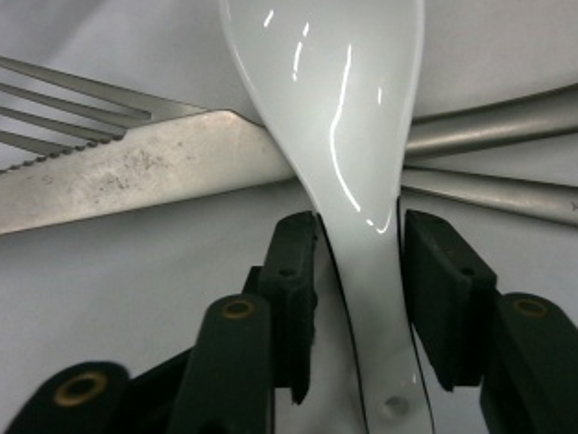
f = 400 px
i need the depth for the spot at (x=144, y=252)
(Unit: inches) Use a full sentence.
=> The spot at (x=144, y=252) appears at a camera distance of 5 in.
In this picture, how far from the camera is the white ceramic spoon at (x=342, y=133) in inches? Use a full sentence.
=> The range from the camera to the white ceramic spoon at (x=342, y=133) is 3 in.
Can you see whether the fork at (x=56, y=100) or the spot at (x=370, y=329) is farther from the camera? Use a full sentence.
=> Of the pair the fork at (x=56, y=100) and the spot at (x=370, y=329), the one farther out is the fork at (x=56, y=100).
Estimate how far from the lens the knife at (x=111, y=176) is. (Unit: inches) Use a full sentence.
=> The camera is separated from the knife at (x=111, y=176) by 4 in.
